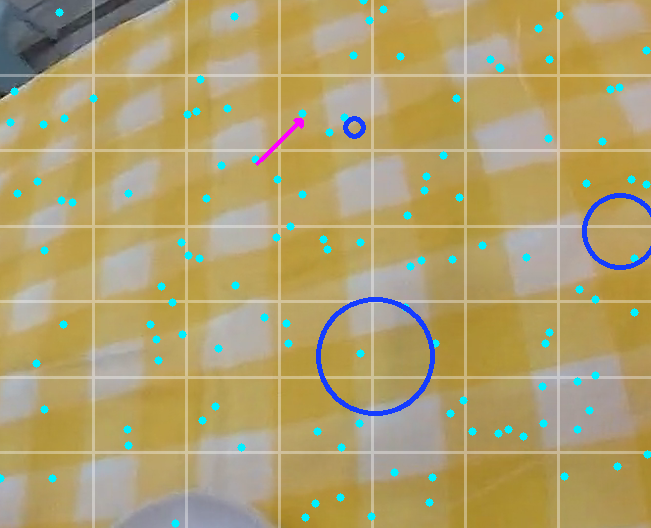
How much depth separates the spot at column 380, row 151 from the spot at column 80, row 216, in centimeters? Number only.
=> 6.5
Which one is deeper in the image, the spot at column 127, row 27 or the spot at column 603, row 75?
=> spot at column 127, row 27
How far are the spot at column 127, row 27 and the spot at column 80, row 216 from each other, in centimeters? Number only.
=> 17.0
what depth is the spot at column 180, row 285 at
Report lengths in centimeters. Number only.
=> 32.5
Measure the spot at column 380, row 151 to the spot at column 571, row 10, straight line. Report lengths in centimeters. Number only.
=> 11.9
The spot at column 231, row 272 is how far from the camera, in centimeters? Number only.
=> 31.6
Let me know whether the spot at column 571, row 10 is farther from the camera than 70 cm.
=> Nope.
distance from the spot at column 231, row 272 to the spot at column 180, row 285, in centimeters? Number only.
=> 2.7
